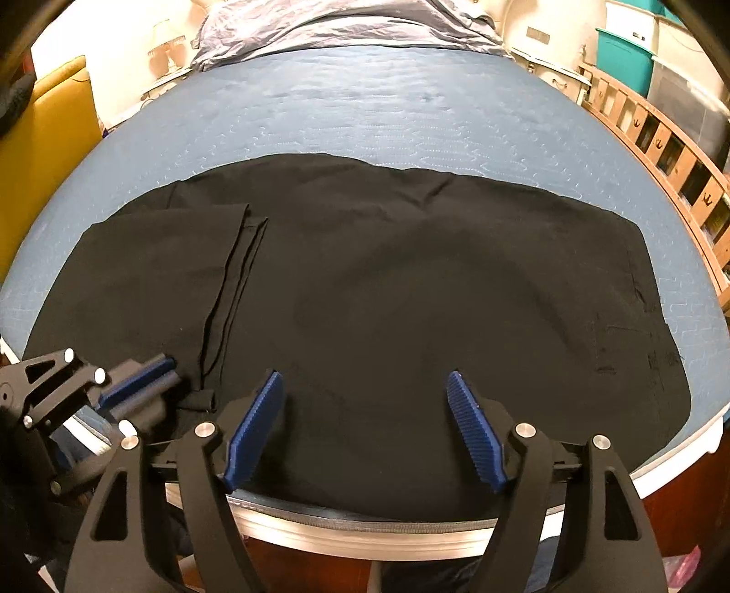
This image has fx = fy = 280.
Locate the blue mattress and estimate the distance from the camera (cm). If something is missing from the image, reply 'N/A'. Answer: 365,105, 35.2 centimetres
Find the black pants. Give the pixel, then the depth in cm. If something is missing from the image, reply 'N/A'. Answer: 388,283, 16.3 centimetres
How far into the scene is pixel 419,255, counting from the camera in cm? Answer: 17.1 centimetres
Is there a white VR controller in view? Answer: No
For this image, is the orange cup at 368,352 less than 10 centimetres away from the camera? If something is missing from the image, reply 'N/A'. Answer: N/A
